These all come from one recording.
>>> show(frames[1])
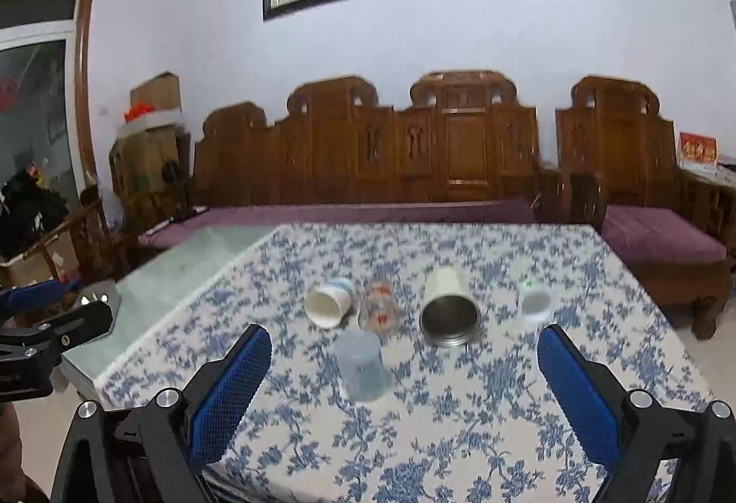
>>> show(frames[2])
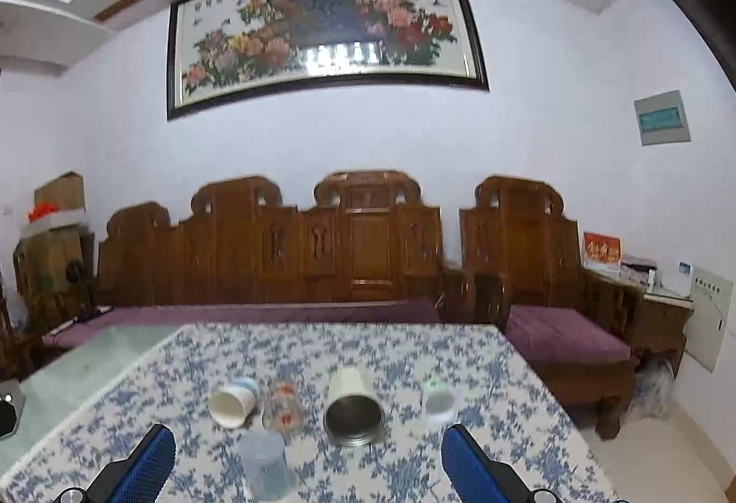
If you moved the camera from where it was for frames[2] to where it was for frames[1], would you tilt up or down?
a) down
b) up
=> a)
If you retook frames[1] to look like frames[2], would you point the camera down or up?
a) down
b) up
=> b)
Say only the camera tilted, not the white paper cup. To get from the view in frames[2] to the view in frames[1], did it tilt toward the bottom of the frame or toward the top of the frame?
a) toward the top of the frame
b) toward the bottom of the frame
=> b)
